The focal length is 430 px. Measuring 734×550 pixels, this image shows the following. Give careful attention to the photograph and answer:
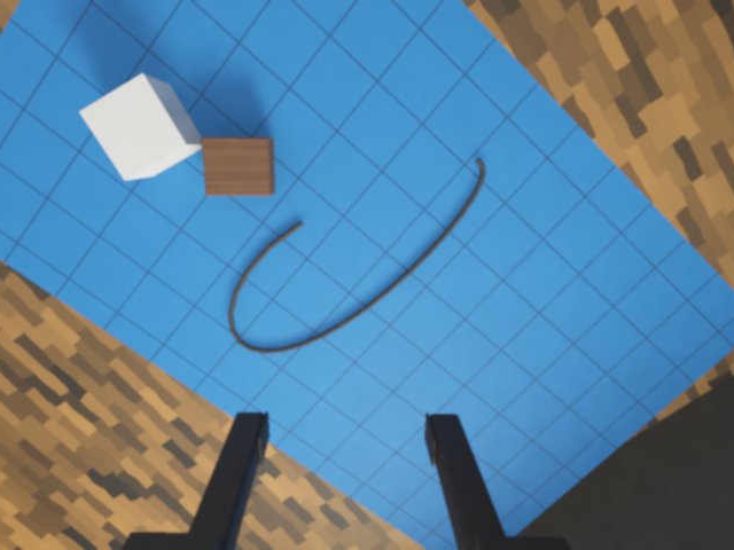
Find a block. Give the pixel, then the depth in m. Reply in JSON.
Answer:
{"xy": [239, 166], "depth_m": 0.307}

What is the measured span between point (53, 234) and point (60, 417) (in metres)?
0.173

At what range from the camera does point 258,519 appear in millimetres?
435

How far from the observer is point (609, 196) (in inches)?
14.63

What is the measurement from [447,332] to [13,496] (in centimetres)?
44.8

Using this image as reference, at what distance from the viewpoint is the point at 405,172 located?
0.351 m

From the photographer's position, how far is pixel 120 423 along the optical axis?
1.287 ft

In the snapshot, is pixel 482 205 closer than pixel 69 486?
Yes

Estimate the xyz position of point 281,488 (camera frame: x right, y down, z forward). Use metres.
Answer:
(-0.085, 0.212, 0.427)

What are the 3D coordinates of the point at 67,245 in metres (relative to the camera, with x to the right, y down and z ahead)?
(-0.246, -0.024, 0.344)

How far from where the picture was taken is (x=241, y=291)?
0.367 meters

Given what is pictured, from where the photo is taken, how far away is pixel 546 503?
457mm

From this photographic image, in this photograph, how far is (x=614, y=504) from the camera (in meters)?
0.597

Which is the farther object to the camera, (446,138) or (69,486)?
(69,486)

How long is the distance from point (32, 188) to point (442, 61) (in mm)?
334

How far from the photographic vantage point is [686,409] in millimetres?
642

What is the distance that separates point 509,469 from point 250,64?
1.430 feet
